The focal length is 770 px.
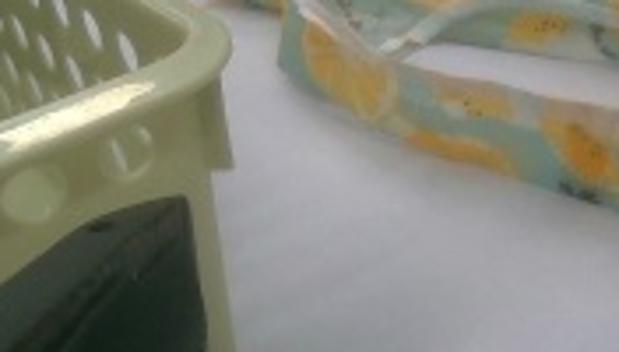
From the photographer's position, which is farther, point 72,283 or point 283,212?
point 283,212

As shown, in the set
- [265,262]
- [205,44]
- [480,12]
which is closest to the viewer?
[205,44]

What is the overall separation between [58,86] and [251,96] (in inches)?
3.48

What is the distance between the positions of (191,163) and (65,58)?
0.066 metres

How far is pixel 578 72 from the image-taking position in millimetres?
277

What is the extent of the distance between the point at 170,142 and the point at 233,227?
3.73 inches

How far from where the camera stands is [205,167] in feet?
0.468

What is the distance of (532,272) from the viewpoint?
7.79 inches

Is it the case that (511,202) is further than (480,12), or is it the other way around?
(480,12)

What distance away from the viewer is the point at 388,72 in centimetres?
24.0

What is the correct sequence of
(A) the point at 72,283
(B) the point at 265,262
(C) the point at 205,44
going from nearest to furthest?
(A) the point at 72,283 → (C) the point at 205,44 → (B) the point at 265,262

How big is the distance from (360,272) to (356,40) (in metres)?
0.083

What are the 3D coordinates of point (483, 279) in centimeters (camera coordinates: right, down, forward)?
(4.6, 2.7, 19.8)

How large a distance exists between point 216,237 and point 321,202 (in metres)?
0.082

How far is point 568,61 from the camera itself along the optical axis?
0.284 meters

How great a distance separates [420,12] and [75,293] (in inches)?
9.95

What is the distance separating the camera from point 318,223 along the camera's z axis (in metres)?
0.223

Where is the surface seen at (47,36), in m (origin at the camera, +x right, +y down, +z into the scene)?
(-0.059, -0.033, 0.195)

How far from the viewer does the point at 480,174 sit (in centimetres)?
23.3

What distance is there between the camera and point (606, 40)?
0.911ft

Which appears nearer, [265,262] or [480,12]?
[265,262]

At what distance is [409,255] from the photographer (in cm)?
20.8

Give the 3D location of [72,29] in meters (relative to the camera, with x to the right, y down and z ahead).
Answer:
(-0.050, -0.032, 0.180)
